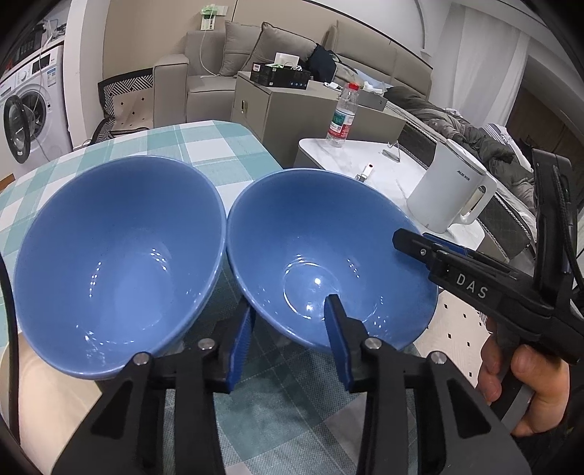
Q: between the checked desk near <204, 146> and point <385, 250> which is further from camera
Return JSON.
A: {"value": "checked desk near <204, 146>"}
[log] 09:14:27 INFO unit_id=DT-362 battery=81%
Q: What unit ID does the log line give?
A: DT-362
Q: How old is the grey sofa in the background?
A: Can't tell from the photo
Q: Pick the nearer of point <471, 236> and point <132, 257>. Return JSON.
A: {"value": "point <132, 257>"}
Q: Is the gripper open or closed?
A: The gripper is open.
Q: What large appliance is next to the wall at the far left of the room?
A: A washing machine
